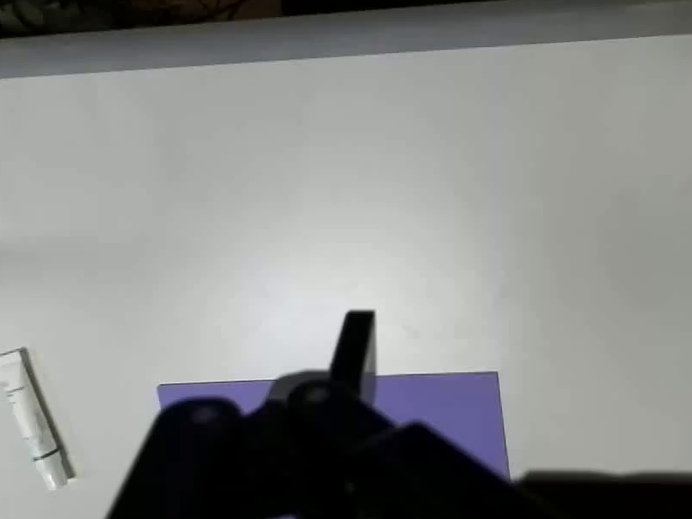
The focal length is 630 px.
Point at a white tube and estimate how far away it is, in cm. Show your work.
Location: (9, 363)
Edges: (7, 352), (56, 488)
Size in pixels = sqrt((56 - 7)^2 + (488 - 352)^2) = 145 px
Physical size: about 14.4 cm
Depth = focal length * physical size / size in pixels = 630 * 14.4 / 145 = 62.6 cm
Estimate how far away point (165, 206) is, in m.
0.558
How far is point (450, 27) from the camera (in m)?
0.486
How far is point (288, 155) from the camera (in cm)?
52.9
